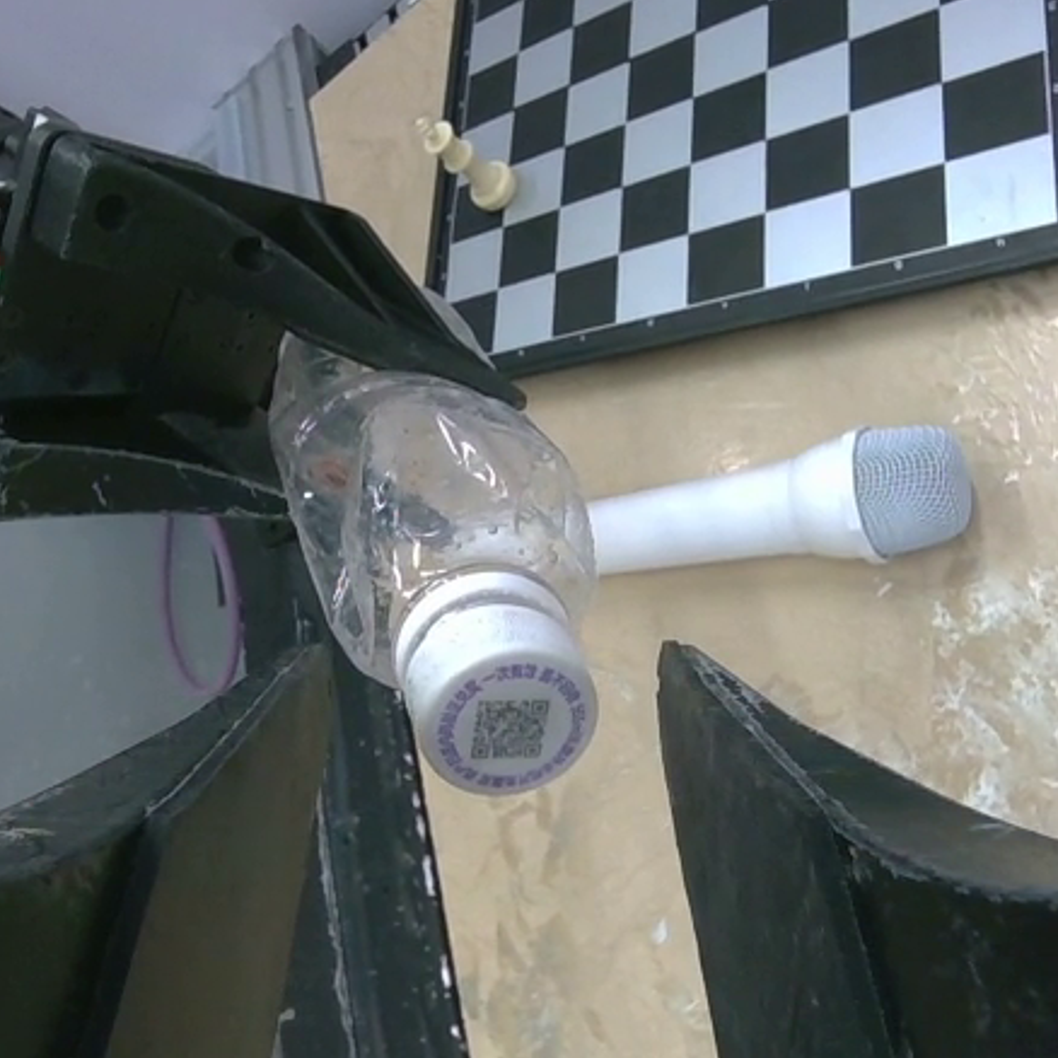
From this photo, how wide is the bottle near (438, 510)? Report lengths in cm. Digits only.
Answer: 6.0
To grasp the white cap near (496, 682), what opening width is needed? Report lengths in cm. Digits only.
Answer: 2.8
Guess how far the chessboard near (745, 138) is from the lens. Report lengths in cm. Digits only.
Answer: 41.3
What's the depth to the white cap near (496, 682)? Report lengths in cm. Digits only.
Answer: 14.3
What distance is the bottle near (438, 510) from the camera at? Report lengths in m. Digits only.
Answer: 0.176
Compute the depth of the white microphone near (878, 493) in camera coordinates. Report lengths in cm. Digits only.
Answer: 32.0
